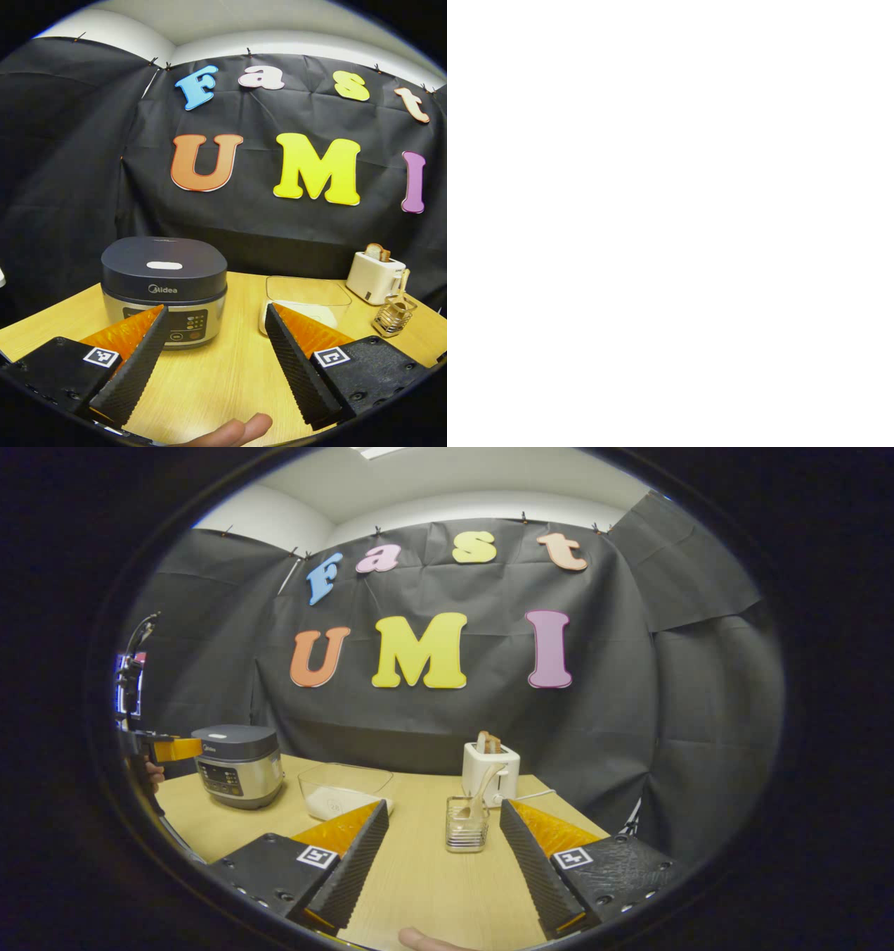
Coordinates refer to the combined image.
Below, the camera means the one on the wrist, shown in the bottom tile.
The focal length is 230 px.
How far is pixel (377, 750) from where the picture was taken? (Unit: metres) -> 0.813 m
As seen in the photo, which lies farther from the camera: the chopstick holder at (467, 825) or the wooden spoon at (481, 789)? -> the wooden spoon
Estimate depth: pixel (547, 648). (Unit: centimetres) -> 67.6 cm
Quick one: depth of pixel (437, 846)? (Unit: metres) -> 0.348 m
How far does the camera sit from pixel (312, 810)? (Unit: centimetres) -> 38.6 cm
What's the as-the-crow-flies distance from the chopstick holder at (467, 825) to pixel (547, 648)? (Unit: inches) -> 24.3 in
